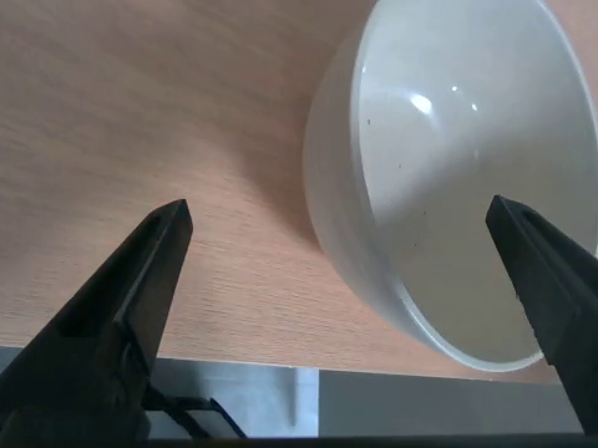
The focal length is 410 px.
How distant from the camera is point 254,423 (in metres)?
0.972

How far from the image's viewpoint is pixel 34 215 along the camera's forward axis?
0.131 metres

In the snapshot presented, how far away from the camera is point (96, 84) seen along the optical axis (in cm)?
14.3

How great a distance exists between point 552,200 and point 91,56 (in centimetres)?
19.8

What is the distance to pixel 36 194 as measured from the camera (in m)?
0.132

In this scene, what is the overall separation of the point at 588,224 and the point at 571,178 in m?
0.022

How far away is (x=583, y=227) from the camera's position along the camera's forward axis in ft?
0.564

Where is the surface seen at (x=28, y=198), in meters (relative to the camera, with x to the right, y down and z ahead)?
(-0.086, -0.008, 0.131)

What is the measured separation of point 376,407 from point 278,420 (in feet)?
1.221

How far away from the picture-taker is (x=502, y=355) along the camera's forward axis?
0.146m

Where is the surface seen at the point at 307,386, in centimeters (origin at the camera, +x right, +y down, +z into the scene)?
(2.0, 41.4, 103.1)

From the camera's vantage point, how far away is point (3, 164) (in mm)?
128

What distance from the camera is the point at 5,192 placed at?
0.419 feet

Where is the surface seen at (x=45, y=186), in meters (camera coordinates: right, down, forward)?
(-0.082, -0.012, 0.133)

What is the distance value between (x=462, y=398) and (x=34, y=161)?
2.026 feet

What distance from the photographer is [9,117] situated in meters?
0.129

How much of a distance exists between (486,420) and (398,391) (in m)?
0.167

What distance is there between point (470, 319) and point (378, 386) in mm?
618
